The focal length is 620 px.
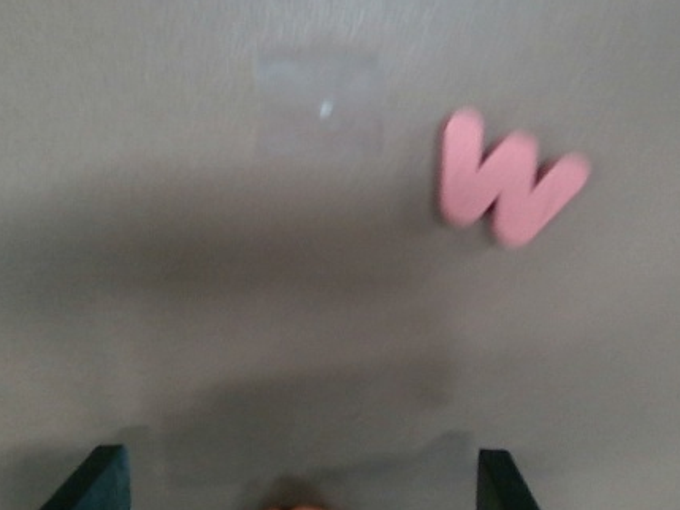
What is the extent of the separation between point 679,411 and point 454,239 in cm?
8.0

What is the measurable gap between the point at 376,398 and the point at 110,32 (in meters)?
0.111

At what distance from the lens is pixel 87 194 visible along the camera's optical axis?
14.7 centimetres

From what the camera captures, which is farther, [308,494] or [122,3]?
[308,494]

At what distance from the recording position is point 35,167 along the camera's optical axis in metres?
0.146

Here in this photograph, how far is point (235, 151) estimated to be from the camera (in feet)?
0.482

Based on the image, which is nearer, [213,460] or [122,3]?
[122,3]

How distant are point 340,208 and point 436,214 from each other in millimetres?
24

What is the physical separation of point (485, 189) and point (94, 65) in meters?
0.096

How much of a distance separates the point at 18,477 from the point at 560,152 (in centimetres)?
16.2

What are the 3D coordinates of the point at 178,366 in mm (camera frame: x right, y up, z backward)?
(-41, -28, -157)

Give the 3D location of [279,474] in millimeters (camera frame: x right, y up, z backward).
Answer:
(-16, -58, -164)

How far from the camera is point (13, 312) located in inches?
6.00

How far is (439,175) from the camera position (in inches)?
5.88

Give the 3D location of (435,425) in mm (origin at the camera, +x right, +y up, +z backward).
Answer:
(25, -45, -163)

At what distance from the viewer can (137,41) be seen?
0.141 m

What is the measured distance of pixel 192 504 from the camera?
0.165 m

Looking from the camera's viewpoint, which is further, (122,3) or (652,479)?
(652,479)

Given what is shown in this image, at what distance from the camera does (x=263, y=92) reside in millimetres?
145

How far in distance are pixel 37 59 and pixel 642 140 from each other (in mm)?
147

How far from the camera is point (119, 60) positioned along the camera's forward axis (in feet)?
0.465
